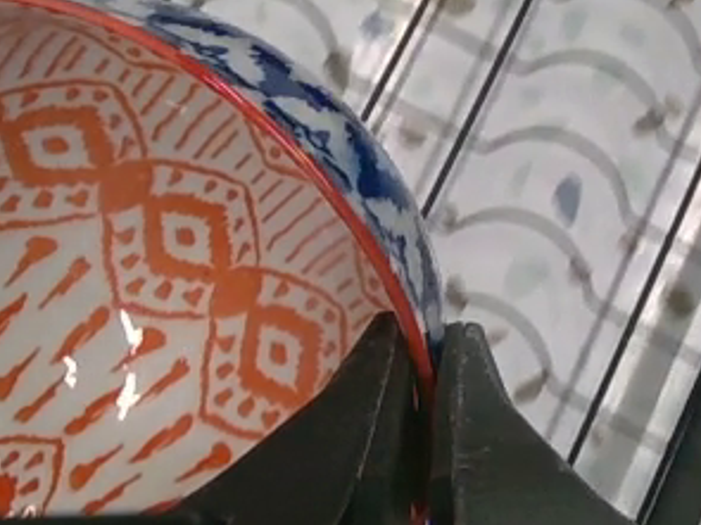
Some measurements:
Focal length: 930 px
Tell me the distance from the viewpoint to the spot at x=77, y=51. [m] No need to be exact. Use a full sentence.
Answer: The spot at x=77, y=51 sits 0.16 meters from the camera.
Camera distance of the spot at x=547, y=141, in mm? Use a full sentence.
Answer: The distance from the camera to the spot at x=547, y=141 is 376 millimeters.
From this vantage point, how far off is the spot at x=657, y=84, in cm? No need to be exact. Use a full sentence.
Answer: In camera coordinates, the spot at x=657, y=84 has a depth of 38 centimeters.
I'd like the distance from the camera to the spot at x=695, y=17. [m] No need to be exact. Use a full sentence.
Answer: From the viewpoint of this photo, the spot at x=695, y=17 is 0.38 meters away.
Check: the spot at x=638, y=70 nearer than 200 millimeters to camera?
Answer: Nope.
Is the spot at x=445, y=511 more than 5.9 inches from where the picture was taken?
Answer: Nope.
